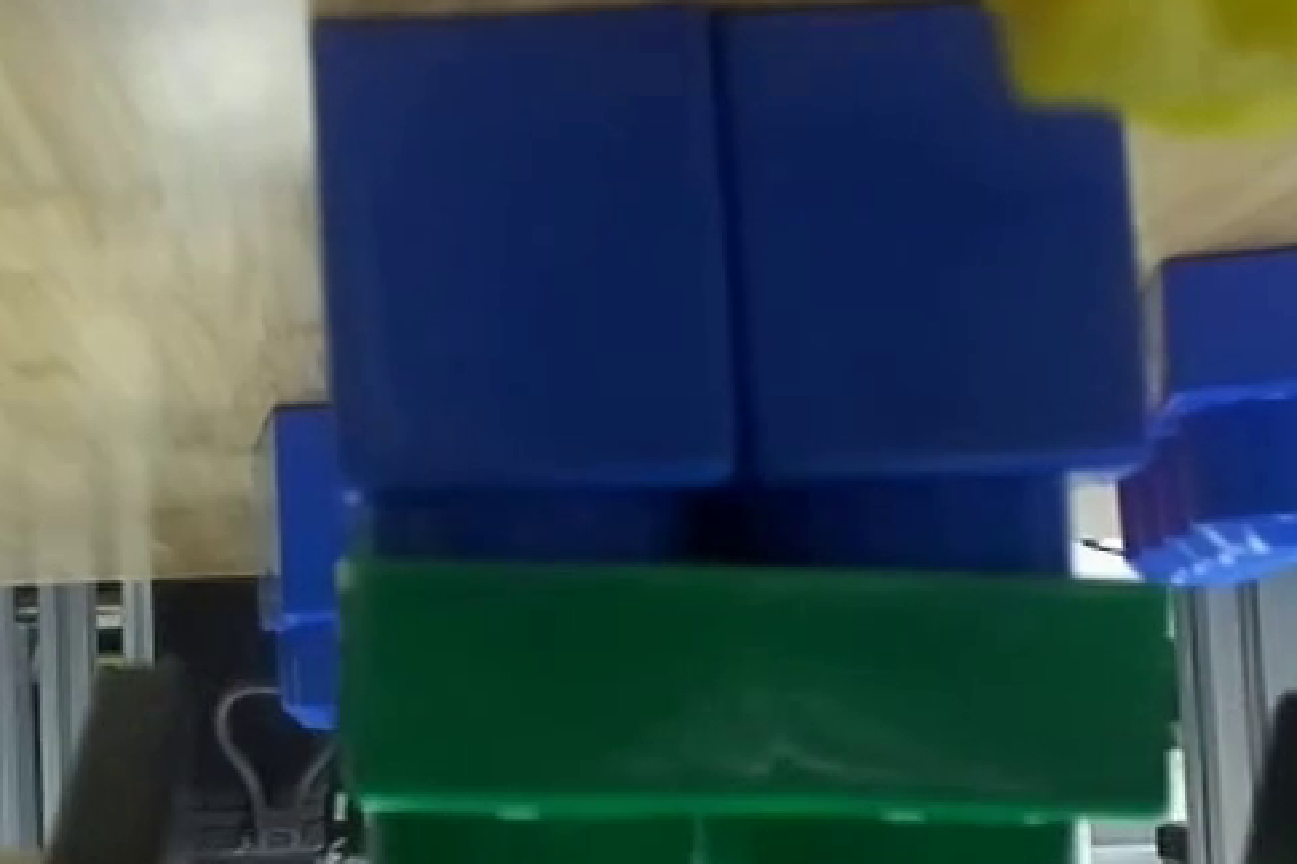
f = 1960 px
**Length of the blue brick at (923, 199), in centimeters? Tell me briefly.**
The estimate for the length of the blue brick at (923, 199) is 4.2 cm.

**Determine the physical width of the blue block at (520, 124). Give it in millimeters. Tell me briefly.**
The blue block at (520, 124) measures 29 mm across.

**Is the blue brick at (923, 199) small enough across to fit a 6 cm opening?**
yes

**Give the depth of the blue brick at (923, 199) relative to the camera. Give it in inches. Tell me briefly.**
In this image, the depth of the blue brick at (923, 199) is roughly 5.6 in.

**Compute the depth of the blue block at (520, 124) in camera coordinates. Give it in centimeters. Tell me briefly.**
The estimated depth of the blue block at (520, 124) from the camera is 14.6 cm.

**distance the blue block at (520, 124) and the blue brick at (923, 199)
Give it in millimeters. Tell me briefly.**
Going straight from the blue block at (520, 124) to the blue brick at (923, 199) covers 30 mm.

